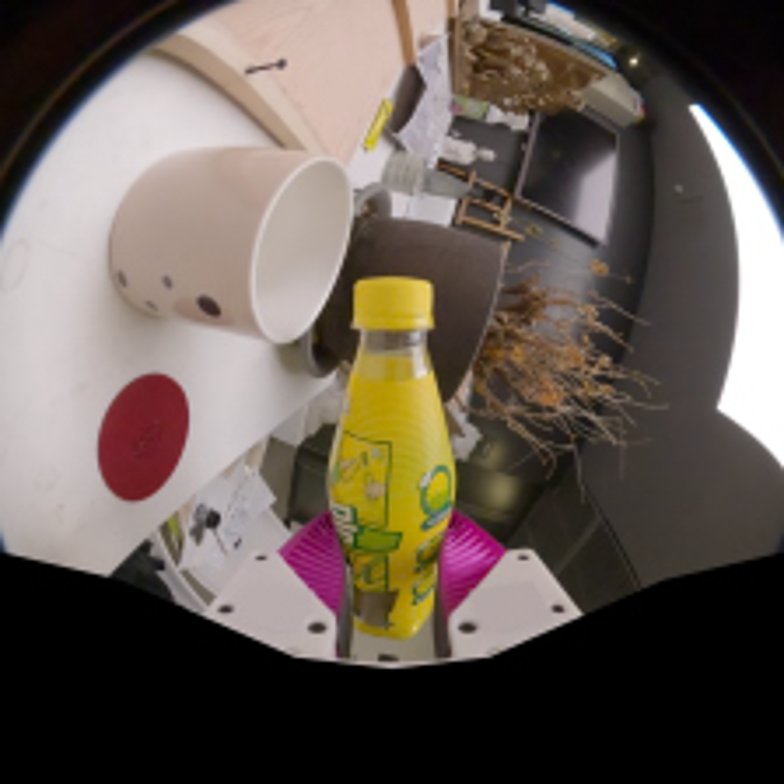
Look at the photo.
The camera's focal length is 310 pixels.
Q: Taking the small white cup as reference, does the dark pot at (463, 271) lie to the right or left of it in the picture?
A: right
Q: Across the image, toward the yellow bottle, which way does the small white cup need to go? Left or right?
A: right
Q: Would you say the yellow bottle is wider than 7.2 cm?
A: No
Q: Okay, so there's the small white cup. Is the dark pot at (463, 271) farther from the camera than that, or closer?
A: farther
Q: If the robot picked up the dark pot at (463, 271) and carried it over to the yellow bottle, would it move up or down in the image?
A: down
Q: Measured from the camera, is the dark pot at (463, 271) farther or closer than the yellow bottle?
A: farther
